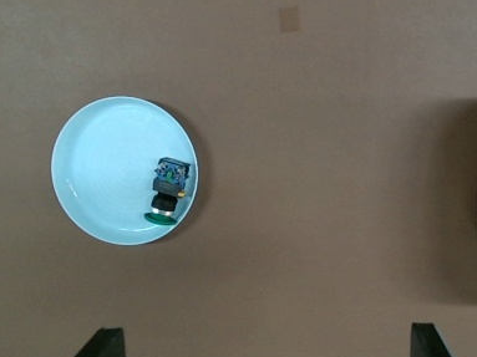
[INFO] depth to the small light blue plate near column 113, row 141: 60.3 cm.
[INFO] the small light blue plate near column 113, row 141 width (real): 18.3 cm.
